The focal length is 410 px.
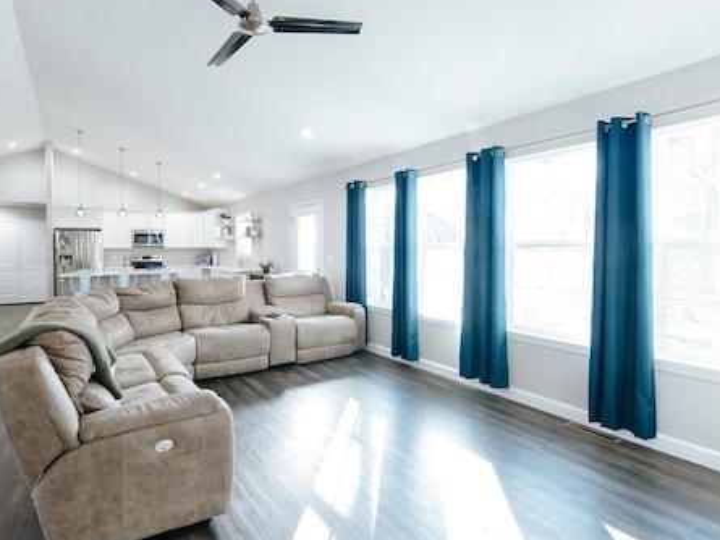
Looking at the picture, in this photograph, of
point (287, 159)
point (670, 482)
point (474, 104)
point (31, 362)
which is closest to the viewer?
point (31, 362)

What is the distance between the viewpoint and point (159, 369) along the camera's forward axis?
2932mm

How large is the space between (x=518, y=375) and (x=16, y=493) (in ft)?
12.4

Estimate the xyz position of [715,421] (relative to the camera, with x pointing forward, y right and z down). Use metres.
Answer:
(2.97, 2.14, 0.92)

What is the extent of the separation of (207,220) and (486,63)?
8017 mm

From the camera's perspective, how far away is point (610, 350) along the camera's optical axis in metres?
3.23

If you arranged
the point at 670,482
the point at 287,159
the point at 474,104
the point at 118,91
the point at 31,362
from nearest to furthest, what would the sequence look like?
the point at 31,362, the point at 670,482, the point at 474,104, the point at 118,91, the point at 287,159

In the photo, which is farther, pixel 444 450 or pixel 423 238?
pixel 423 238

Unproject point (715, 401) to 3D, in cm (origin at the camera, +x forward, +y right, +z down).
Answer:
(297, 215, 80)

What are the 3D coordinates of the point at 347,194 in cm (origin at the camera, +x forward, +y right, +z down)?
(578, -23, -107)

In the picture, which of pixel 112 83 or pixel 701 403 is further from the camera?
pixel 112 83

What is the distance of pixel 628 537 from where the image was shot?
2.23 metres

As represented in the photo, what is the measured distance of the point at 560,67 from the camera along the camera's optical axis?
3.14 metres

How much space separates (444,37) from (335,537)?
3136 mm

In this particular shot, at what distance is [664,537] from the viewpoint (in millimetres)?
2258

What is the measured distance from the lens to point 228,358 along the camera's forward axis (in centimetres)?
425

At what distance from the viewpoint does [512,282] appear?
162 inches

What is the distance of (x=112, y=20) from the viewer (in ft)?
10.5

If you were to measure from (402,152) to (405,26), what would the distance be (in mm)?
2188

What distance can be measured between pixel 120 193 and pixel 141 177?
0.70 meters

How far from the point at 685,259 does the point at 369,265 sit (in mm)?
3339

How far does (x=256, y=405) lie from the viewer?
353 centimetres

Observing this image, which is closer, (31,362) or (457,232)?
(31,362)
